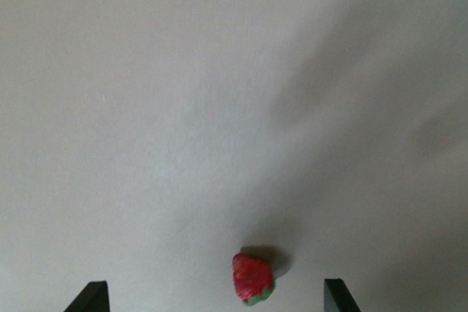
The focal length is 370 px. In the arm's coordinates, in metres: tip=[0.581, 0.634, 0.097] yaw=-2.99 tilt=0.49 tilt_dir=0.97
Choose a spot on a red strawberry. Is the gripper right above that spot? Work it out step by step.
Red strawberry: at (252, 273)
Going straight down, the gripper lands at: (273, 177)
Offset right in the picture ≈ -0.009 m
Offset up in the picture ≈ -0.070 m
Picture right, in the arm's axes = (cos(yaw), sin(yaw)) = (cos(-2.99), sin(-2.99)) = (-0.989, -0.151)
Picture up, in the arm's axes = (-sin(yaw), cos(yaw)) = (0.151, -0.989)
Move = offset right × picture right + offset up × picture up = -0.009 × (-0.989, -0.151) + (-0.070) × (0.151, -0.989) = (-0.002, 0.071) m
Target = tip + move = (0.581, 0.634) + (-0.002, 0.071) = (0.579, 0.705) m
Length of the move = √((-0.002)² + 0.071²) = 0.071 m
Lined up (within 0.02 m)? 0.071 ≥ 0.02, so no
